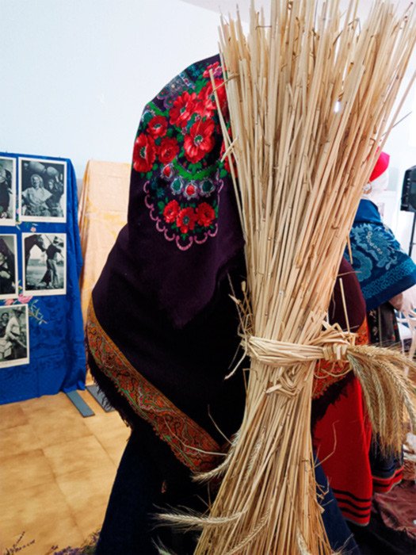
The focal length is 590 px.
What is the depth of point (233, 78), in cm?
106.0
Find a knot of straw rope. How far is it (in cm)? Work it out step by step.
Location: (298, 356)
Edges: (252, 359), (354, 343)
Span in the image = √((354 − 252)² + (359 − 343)²) = 103 px
Actual span ≈ 18.4 cm
Distance from the camera = focal length × actual span ÷ span in the image = 590 × 18.4 ÷ 103 = 105.4 cm
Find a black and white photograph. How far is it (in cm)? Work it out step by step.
Location: (42, 190)
Edges: (40, 158), (45, 221)
Span in the image = √((45 − 40)² + (221 − 158)²) = 63 px
Actual span ≈ 27.9 cm
Distance from the camera = focal length × actual span ÷ span in the image = 590 × 27.9 ÷ 63 = 261.3 cm
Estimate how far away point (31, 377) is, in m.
2.678
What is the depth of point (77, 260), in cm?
274.2
